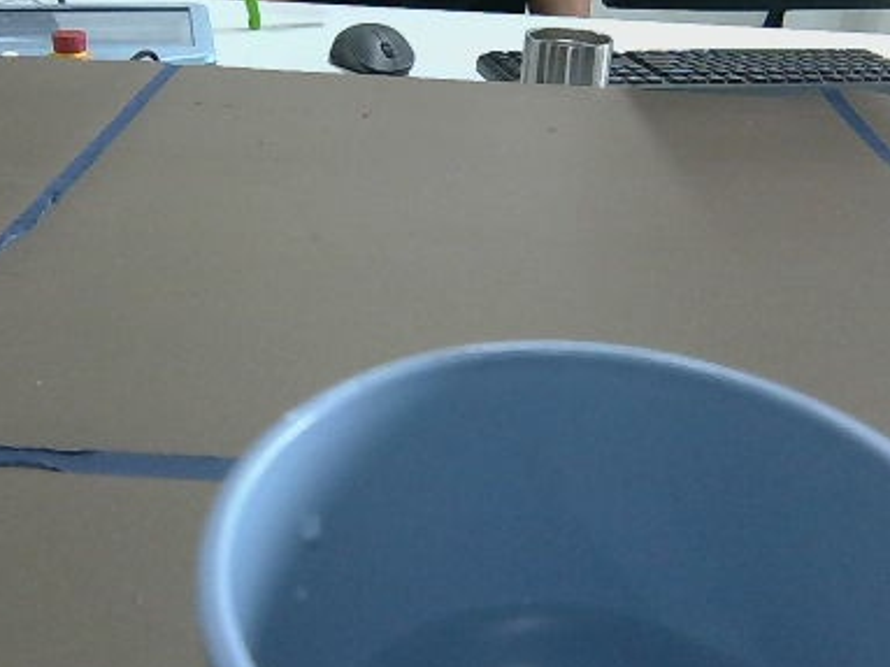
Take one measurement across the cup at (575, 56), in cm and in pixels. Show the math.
Real size ≈ 5.5 cm
Endpoints: (524, 54), (610, 58)
Size in the image = √((610 − 524)² + (58 − 54)²) = 86 px
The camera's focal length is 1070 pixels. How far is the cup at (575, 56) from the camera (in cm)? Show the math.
Depth = focal length × real size / size in the image = 1070 × 5.5 / 86 = 68.4 cm
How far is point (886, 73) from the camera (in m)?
1.080
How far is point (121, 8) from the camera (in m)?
1.106
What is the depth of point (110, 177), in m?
0.484
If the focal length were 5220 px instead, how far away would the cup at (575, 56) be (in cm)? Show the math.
Depth = focal length × real size / size in the image = 5220 × 5.5 / 86 = 333.8 cm
